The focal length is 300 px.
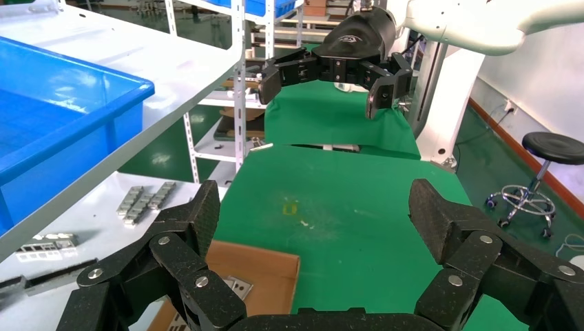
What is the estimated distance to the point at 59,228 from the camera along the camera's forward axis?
75.8cm

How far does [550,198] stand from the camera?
7.025 ft

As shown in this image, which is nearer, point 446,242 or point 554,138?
point 446,242

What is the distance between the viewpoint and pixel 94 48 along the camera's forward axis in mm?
589

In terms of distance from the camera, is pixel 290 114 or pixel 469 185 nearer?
pixel 290 114

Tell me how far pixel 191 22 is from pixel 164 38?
5135 millimetres

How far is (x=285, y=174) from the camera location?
79.4cm

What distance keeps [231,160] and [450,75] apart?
52.01 inches

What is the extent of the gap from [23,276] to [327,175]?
705 mm

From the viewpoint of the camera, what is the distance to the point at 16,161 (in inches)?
8.91

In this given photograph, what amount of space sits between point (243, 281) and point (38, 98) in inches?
16.05

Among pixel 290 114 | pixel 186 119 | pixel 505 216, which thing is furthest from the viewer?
pixel 505 216

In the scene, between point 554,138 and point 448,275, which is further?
point 554,138

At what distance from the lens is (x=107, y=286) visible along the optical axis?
8.7 cm

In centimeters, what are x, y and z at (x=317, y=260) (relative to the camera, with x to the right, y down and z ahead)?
(4.6, 17.3, 57.1)

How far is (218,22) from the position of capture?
5257mm

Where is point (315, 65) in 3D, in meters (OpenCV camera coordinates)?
(0.025, -0.115, 0.331)

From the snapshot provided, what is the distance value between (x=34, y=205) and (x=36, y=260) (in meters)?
0.58

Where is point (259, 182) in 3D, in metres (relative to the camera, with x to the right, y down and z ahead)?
(-0.085, 0.033, 0.764)

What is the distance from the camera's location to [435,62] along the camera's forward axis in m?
1.66

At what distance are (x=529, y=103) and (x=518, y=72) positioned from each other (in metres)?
0.36

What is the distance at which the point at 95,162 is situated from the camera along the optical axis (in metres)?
0.32

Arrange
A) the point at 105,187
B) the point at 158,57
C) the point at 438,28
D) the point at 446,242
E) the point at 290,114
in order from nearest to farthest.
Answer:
the point at 446,242
the point at 438,28
the point at 158,57
the point at 105,187
the point at 290,114
